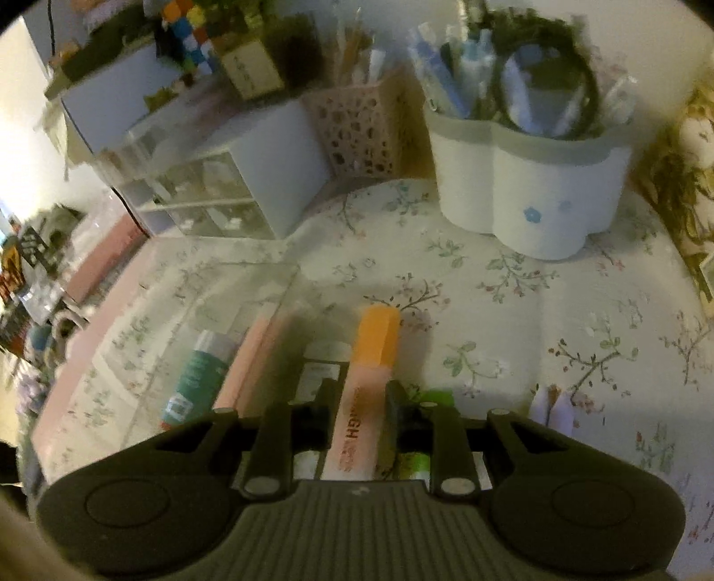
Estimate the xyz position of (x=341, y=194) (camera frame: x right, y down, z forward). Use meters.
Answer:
(-0.017, -0.106, 0.295)

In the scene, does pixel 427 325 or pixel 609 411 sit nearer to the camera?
pixel 609 411

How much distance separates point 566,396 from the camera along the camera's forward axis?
0.139 meters

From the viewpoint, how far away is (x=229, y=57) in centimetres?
21.1

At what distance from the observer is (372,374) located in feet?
0.559

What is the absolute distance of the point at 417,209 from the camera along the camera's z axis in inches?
10.02

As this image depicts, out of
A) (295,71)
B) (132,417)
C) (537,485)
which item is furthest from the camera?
(295,71)

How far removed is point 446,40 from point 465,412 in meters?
0.227

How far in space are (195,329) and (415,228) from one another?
0.188 m

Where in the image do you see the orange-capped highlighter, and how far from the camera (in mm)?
(368, 362), 175 mm

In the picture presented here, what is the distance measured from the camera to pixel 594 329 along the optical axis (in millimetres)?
160

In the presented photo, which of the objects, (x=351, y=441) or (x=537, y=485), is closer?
(x=537, y=485)

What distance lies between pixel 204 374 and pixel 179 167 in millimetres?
179

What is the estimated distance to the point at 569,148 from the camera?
127 millimetres

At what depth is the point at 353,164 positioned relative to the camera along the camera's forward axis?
29.9 cm

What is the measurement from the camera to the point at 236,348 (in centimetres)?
19.5

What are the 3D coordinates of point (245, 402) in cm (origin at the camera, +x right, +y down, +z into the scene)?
(-5.9, 4.8, 16.0)

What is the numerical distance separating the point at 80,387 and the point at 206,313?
18.1 centimetres
